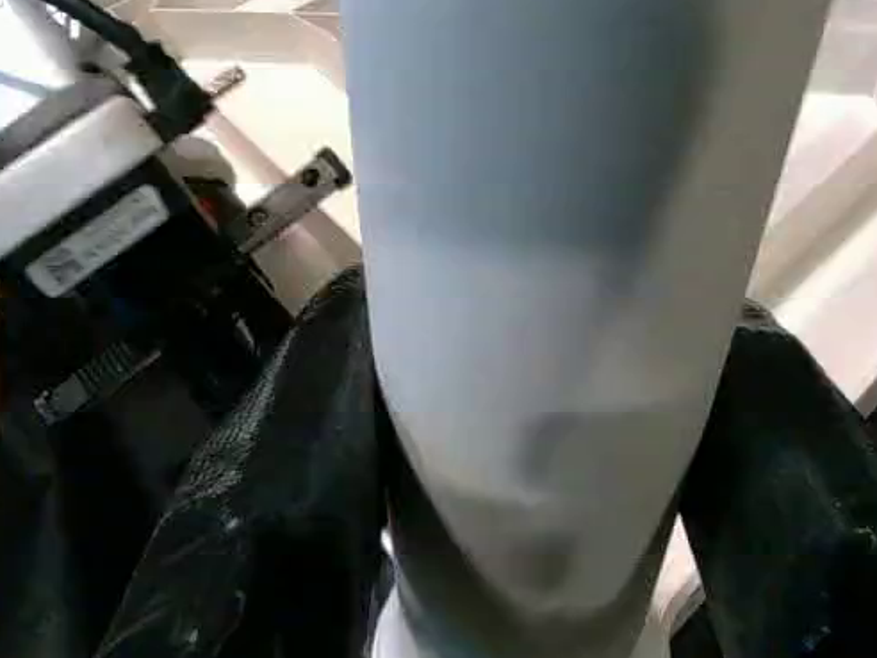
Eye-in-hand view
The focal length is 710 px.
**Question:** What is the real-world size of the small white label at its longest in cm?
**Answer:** 3.5

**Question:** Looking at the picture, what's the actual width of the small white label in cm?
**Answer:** 1.0

